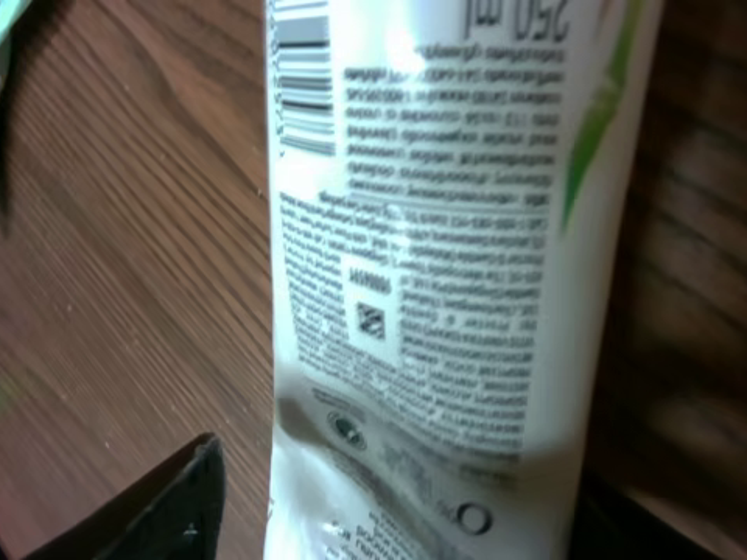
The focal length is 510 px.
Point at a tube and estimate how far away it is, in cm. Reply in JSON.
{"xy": [456, 103], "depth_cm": 5.0}
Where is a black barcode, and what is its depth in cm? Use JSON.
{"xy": [307, 114], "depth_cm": 6.1}
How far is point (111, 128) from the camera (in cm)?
15.6
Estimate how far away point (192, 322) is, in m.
0.155
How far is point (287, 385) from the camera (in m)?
0.079
